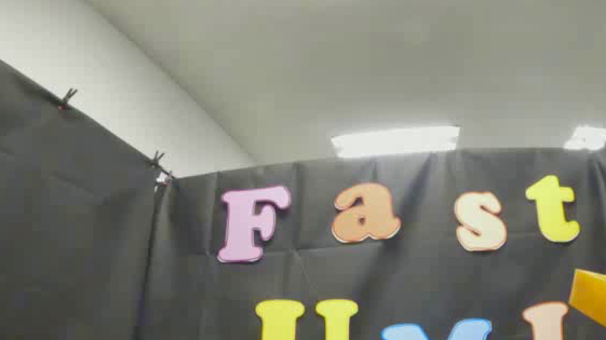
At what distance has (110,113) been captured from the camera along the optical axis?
211.5cm

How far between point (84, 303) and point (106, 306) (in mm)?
97

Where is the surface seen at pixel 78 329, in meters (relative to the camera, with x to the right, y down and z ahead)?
(-0.761, 0.545, 0.846)

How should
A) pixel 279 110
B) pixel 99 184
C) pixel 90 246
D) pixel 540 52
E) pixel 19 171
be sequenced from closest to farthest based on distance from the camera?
1. pixel 19 171
2. pixel 90 246
3. pixel 99 184
4. pixel 540 52
5. pixel 279 110

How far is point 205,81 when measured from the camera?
3.03 m

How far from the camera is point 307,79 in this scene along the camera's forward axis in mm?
2938

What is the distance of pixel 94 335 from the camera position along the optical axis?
0.89 meters

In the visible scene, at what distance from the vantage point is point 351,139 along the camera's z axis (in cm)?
341.3

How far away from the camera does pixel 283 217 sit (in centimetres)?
136.9

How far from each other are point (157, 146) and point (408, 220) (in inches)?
79.20

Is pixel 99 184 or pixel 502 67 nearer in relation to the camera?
pixel 99 184

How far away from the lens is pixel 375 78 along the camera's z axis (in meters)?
2.83

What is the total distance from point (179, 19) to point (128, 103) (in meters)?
0.84

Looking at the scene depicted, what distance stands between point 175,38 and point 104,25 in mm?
625

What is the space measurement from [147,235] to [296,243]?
2.140 ft

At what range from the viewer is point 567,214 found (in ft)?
3.69

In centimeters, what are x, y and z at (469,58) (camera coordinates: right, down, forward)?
(129.4, -110.2, 242.9)

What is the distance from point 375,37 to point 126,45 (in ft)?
6.33

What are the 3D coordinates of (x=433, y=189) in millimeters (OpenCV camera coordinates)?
(525, 69, 1322)

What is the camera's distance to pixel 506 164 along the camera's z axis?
52.83 inches

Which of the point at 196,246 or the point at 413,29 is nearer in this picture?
the point at 196,246

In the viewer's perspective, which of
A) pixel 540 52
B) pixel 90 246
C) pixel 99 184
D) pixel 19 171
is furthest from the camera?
pixel 540 52

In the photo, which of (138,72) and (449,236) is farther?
(138,72)
